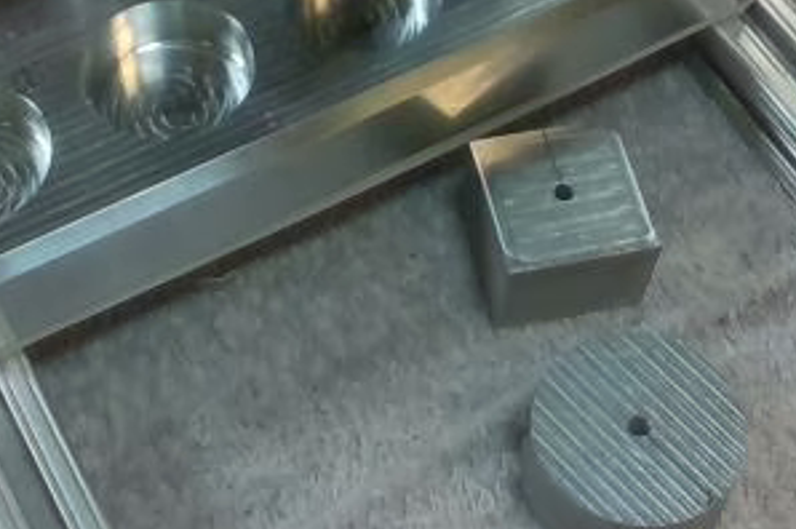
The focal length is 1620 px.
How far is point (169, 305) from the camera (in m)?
0.414
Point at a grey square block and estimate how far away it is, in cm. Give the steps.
Location: (564, 225)
Edges: (548, 128), (578, 312)
Size in the image = √((578 − 548)² + (312 − 128)²) = 186 px
Actual size ≈ 4.7 cm
Distance = focal length × actual size ÷ size in the image = 1620 × 4.7 ÷ 186 = 40.9 cm
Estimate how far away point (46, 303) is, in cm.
37.2
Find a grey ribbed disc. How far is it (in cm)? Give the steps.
Location: (631, 444)
Edges: (528, 411), (729, 491)
Size in the image = √((729 − 528)² + (491 − 411)²) = 216 px
Actual size ≈ 4.7 cm
Distance = focal length × actual size ÷ size in the image = 1620 × 4.7 ÷ 216 = 35.2 cm
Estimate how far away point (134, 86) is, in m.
0.383
